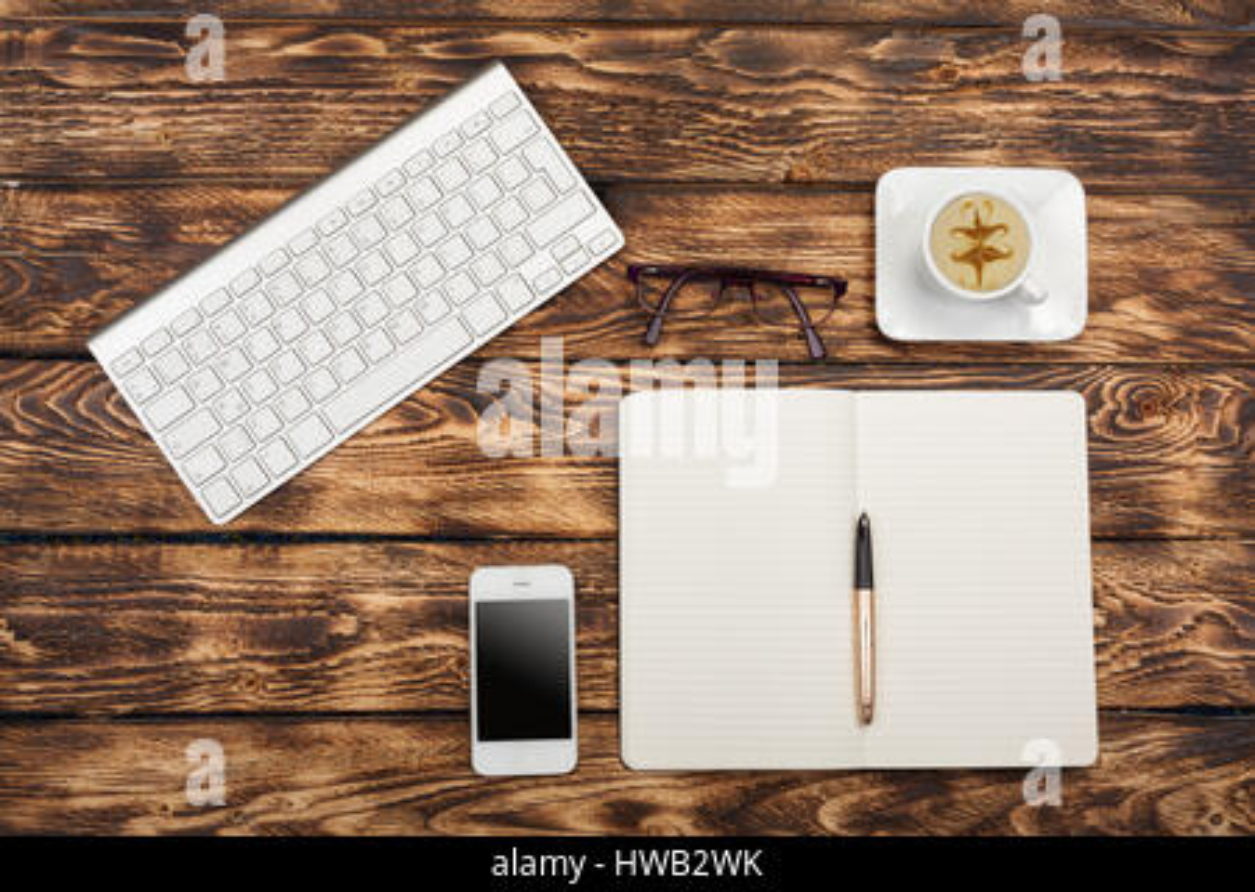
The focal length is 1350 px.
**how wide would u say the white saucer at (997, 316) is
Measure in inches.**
Something like 4.7 in.

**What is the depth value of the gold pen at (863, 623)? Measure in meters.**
0.744 m or so.

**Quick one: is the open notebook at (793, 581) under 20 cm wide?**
No.

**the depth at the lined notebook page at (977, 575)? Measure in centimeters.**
I'd estimate 75.8 cm.

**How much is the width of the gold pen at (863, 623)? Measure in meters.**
About 0.011 m, judging by the image.

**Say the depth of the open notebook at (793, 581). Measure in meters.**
Looks like 0.755 m.

